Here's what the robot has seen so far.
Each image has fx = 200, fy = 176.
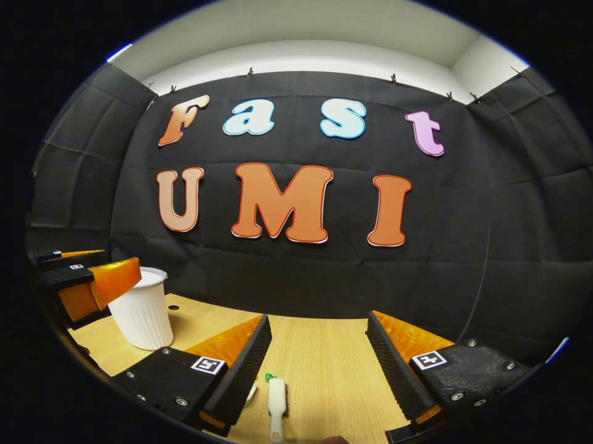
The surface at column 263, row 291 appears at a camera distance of 71.9 centimetres.
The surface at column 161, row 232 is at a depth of 75.5 centimetres.
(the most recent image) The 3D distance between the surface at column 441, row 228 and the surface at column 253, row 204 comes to 74.8 centimetres.
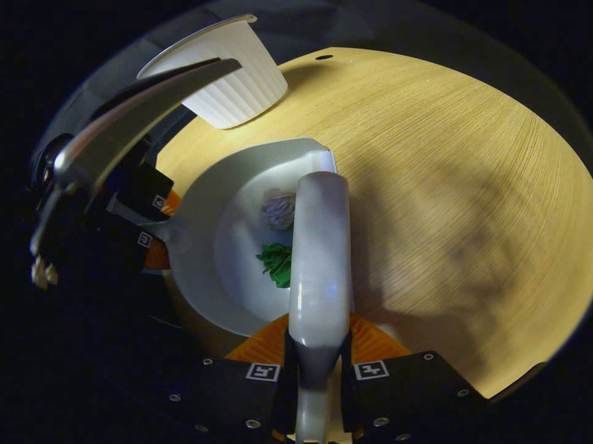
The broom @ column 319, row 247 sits 11.2 centimetres from the camera.
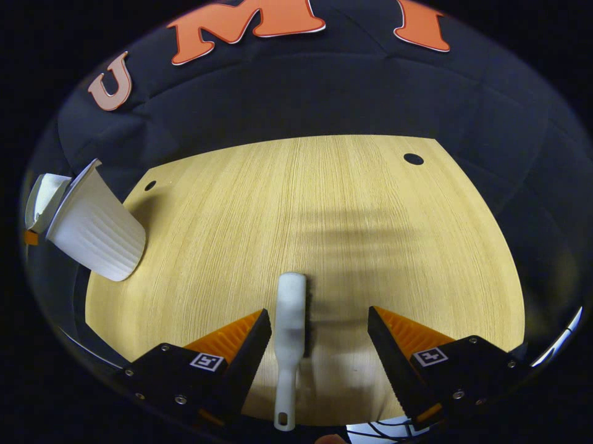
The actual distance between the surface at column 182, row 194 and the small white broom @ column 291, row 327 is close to 42.1 centimetres.
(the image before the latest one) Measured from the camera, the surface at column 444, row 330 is 11.3 centimetres away.
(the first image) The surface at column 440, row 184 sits 64.1 centimetres from the camera.
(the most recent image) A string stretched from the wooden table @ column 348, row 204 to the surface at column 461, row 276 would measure 22.8 centimetres.
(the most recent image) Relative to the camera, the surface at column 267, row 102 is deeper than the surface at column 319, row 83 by 5.3 centimetres.
